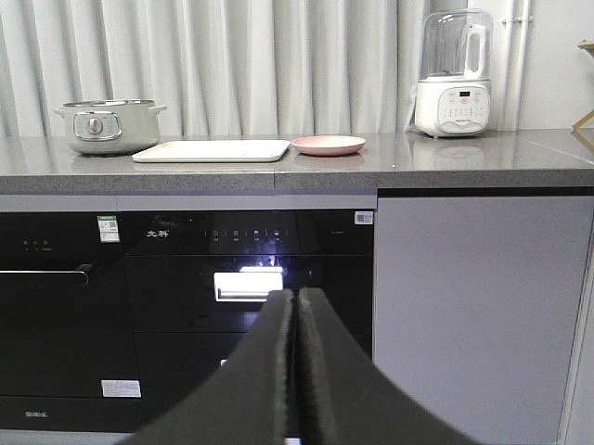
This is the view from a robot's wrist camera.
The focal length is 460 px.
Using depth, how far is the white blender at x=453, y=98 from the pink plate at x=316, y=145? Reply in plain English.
It's about 42.9 cm.
